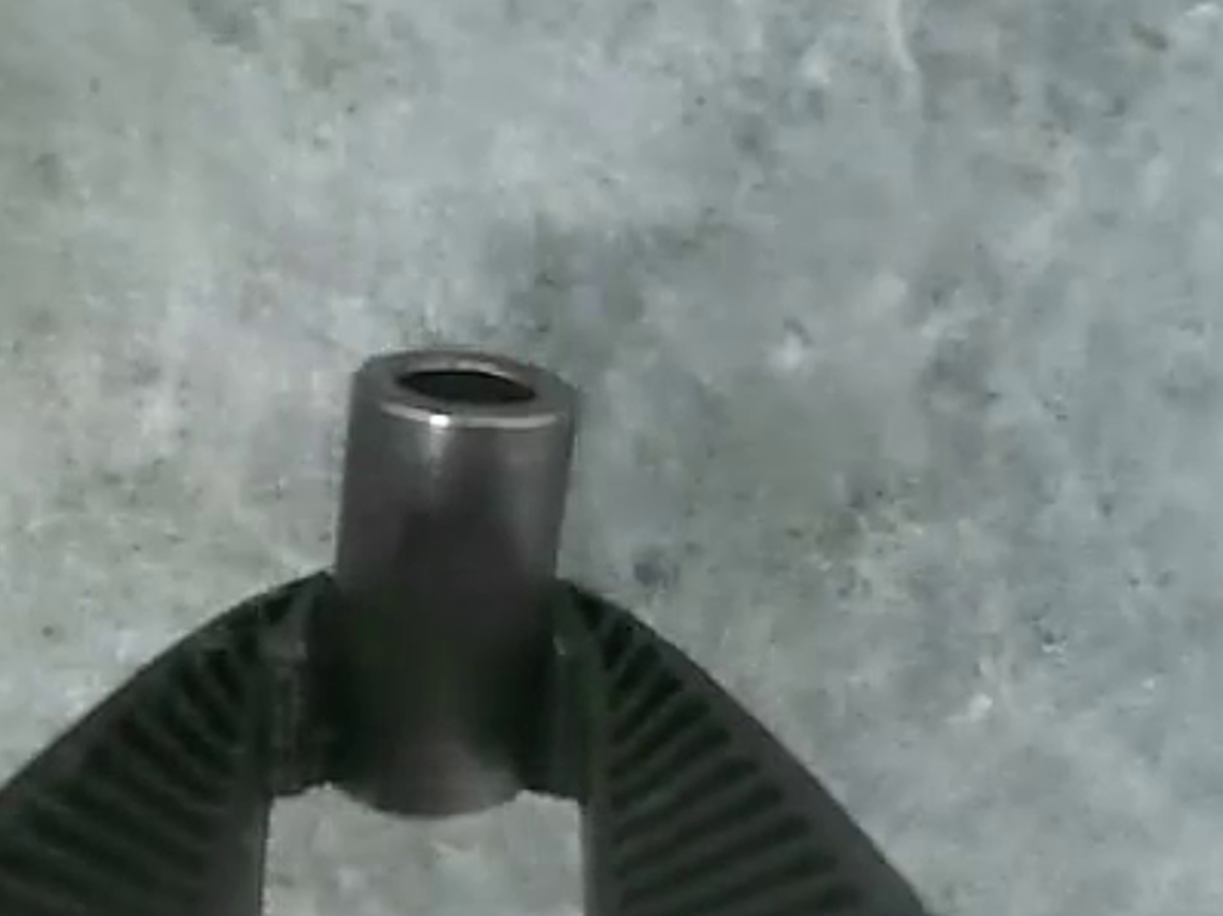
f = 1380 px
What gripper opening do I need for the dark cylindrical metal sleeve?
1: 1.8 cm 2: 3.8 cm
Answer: 1
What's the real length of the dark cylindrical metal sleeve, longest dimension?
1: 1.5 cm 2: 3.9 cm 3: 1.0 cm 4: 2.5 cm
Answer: 2
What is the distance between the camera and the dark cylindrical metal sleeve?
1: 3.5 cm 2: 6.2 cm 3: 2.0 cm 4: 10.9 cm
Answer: 4
